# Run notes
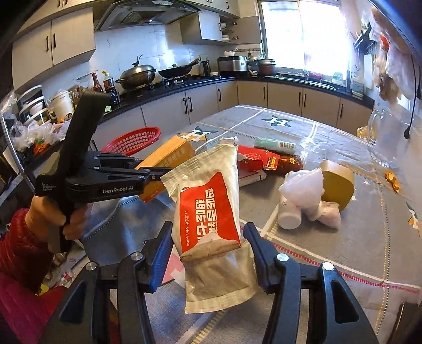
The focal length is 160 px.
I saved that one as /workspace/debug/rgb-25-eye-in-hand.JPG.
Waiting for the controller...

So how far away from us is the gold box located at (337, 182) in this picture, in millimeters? 164 mm
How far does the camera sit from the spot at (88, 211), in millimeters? 157 mm
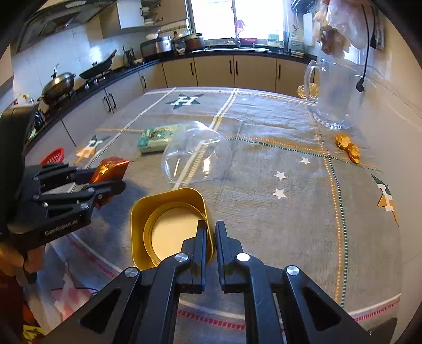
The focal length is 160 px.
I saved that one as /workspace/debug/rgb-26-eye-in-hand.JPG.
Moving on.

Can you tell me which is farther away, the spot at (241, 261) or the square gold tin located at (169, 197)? The square gold tin located at (169, 197)
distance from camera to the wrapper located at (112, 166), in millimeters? 158 mm
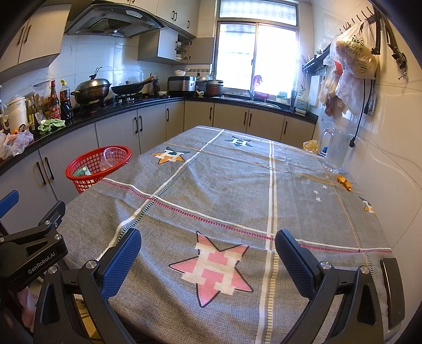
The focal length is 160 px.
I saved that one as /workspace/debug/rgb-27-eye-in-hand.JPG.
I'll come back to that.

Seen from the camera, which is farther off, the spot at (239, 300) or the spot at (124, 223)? The spot at (124, 223)
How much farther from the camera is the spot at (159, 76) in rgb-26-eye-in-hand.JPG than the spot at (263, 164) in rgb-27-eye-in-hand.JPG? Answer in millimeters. 872 mm
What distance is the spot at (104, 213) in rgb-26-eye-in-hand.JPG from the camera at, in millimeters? 183 mm
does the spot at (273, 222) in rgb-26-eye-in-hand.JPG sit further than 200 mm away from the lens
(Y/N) N
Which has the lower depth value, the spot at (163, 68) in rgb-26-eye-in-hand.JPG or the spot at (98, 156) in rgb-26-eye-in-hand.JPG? The spot at (98, 156) in rgb-26-eye-in-hand.JPG
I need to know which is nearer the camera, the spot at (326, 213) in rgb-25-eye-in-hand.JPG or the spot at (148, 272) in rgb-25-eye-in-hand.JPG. The spot at (148, 272) in rgb-25-eye-in-hand.JPG
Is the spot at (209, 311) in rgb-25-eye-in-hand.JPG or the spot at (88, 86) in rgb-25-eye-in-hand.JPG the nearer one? The spot at (209, 311) in rgb-25-eye-in-hand.JPG
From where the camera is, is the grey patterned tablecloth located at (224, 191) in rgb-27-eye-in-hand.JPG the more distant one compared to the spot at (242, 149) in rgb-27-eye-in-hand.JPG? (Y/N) N
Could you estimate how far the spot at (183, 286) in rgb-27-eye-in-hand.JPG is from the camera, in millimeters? 153 mm
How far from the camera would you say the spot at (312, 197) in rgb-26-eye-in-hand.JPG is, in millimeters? 170 mm
